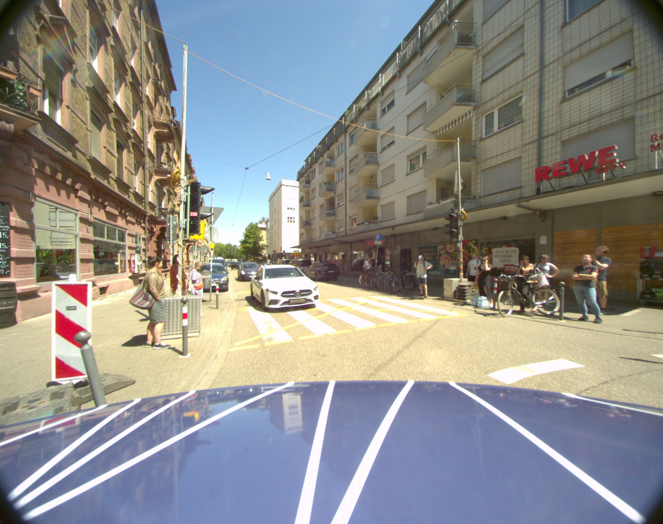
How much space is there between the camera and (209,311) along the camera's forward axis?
7.32 metres

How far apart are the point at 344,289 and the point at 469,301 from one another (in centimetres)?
722

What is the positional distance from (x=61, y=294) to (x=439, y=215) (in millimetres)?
15335

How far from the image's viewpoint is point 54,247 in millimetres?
7258

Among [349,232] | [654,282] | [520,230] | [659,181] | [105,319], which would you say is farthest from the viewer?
[349,232]

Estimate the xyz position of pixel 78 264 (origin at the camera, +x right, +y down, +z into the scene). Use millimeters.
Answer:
(-8973, -14, 8206)

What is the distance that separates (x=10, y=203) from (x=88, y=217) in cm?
413

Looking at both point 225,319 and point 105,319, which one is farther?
point 225,319

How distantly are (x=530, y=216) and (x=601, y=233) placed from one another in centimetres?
224

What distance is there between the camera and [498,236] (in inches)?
429

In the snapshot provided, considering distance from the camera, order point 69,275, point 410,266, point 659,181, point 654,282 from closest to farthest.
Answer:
point 659,181, point 654,282, point 69,275, point 410,266

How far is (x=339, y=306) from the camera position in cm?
862

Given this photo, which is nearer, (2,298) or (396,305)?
(2,298)

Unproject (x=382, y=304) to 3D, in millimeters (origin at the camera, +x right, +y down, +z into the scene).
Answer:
(1933, 1562, 9079)

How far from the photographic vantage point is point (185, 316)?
4.32m

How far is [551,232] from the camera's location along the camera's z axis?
9.09 metres

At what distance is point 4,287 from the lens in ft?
17.4

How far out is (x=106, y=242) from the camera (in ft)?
37.3

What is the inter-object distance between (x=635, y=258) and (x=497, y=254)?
161 inches

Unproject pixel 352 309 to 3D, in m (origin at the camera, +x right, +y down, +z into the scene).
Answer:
(0.69, 1.56, 8.03)

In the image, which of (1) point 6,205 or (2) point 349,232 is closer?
(1) point 6,205

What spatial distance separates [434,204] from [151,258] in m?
19.0

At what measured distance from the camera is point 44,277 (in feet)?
21.6
